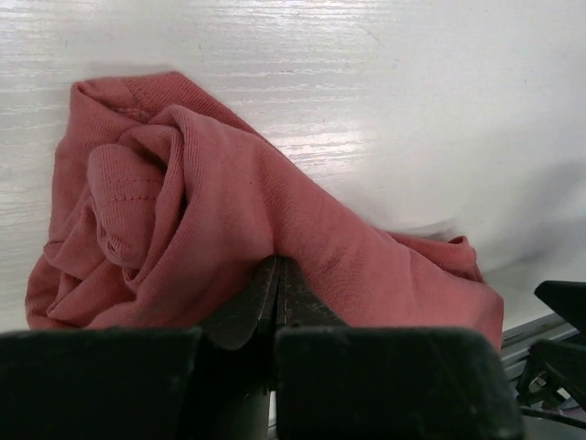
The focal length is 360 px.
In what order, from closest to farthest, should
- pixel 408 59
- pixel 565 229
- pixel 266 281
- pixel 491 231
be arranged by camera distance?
1. pixel 266 281
2. pixel 408 59
3. pixel 491 231
4. pixel 565 229

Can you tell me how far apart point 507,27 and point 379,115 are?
81 mm

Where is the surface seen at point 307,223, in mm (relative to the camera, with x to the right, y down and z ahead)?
(4, -1, 139)

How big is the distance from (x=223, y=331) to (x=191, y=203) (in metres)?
0.051

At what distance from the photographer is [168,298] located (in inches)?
4.54

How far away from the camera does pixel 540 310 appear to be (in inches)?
12.78

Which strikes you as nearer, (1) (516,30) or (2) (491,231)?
(1) (516,30)

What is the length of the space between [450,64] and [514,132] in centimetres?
6.9

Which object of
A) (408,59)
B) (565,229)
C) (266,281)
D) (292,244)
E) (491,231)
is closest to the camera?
(266,281)

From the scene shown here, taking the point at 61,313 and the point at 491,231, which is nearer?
the point at 61,313

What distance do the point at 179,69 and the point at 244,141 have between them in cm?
3.5

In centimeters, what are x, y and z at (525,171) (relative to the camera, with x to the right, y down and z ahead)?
(14.8, -3.4, 22.9)

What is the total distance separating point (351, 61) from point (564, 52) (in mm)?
136

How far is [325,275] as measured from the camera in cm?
14.6

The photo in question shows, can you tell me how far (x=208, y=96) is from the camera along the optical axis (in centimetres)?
13.2

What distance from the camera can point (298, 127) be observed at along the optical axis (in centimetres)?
15.5

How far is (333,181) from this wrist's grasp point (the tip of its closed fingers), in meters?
0.051

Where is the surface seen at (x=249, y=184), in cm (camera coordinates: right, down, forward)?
(-1.6, -1.4, 12.8)

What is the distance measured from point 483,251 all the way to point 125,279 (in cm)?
22.9

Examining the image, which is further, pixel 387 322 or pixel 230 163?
pixel 387 322

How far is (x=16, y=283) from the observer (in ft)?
0.452

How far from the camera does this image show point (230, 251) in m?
0.125

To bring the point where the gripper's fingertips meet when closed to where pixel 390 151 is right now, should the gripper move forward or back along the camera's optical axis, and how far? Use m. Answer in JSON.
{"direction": "forward", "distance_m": 0.031}

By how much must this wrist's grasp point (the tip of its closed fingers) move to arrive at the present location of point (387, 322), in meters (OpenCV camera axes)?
(0.049, 0.030, 0.019)

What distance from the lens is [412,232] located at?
21.2 cm

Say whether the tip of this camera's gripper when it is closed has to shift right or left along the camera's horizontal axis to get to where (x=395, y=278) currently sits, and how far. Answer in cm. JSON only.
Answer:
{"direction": "right", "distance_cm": 5.4}

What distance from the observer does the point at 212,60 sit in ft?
0.430
